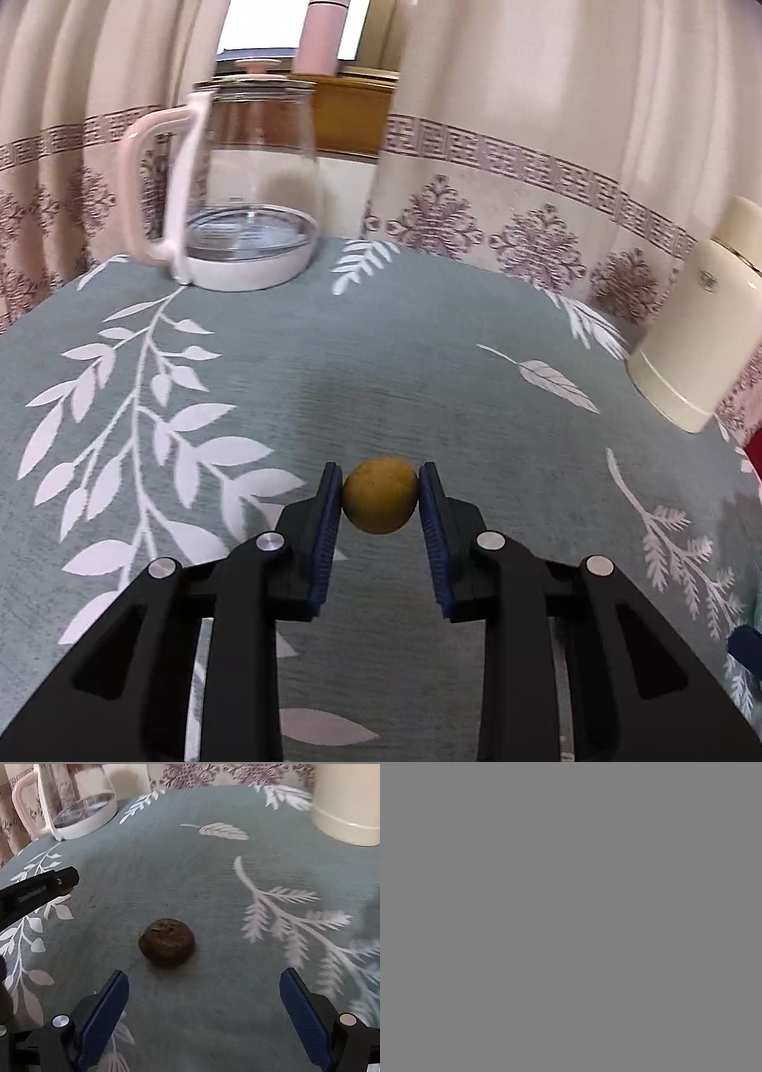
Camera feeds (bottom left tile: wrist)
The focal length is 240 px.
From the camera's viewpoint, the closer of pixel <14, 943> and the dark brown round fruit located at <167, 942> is the dark brown round fruit located at <167, 942>.
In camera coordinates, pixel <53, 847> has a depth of 0.395 m.
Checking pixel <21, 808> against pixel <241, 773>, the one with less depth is pixel <21, 808>.
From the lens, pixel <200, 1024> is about 0.143 m away.
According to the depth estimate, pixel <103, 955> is 0.197 m from the camera.
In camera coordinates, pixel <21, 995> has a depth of 0.177 m.
